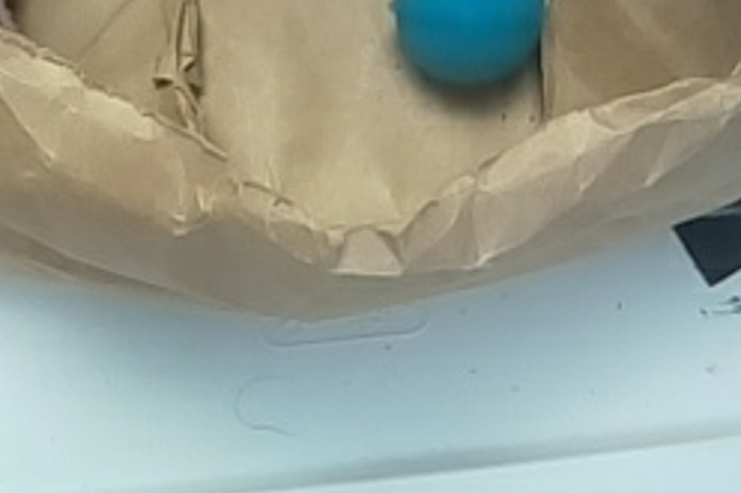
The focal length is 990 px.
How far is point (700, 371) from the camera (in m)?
0.284
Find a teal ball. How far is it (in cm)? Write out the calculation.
Position in the image: (467, 4)
Endpoints: (395, 10), (542, 10)
Apparent span = 542 - 395 = 147 px
Actual span ≈ 4.1 cm
Distance from the camera = focal length · actual span / apparent span = 990 · 4.1 / 147 = 27.6 cm
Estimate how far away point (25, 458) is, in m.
0.287
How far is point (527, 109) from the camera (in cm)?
28.9
